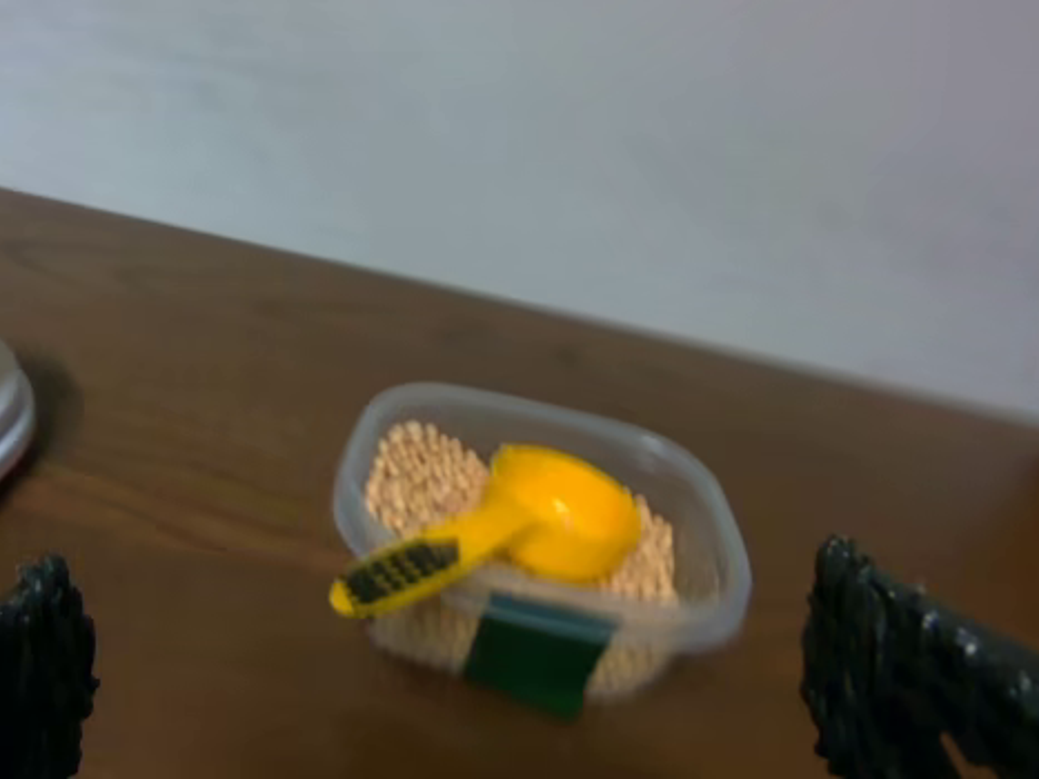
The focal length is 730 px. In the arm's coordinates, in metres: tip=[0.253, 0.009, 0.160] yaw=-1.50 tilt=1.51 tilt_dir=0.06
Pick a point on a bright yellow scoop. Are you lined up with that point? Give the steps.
Bright yellow scoop: at (552, 519)
Going straight down, the gripper lands: below the image
Offset right in the image ≈ 0.062 m
Offset up in the image ≈ 0.156 m
Image right, in the arm's axes = (cos(yaw), sin(yaw)) = (cos(-1.50), sin(-1.50)) = (0.071, -0.997)
Image up, in the arm's axes = (-sin(yaw), cos(yaw)) = (0.997, 0.071)
Move = offset right × image right + offset up × image up = 0.062 × (0.071, -0.997) + 0.156 × (0.997, 0.071) = (0.160, -0.051) m
Target = tip + move = (0.253, 0.009) + (0.160, -0.051) = (0.413, -0.042) m
Length of the move = √(0.160² + (-0.051)²) = 0.168 m
Lined up (within 0.02 m)? 0.168 ≥ 0.02, so no
